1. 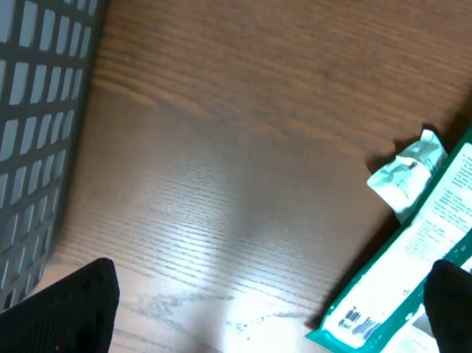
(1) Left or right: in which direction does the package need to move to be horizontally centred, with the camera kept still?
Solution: left
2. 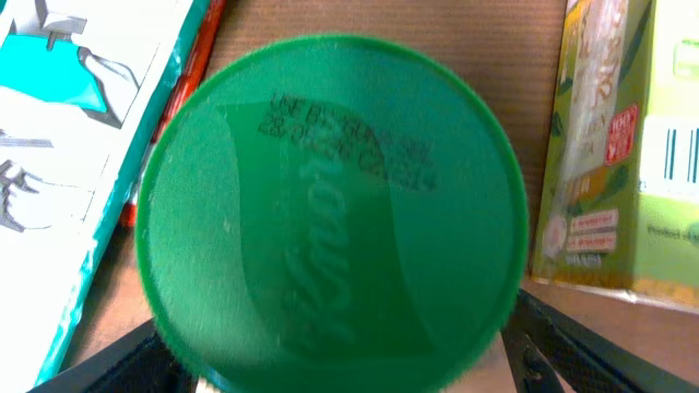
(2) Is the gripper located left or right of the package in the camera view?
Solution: left
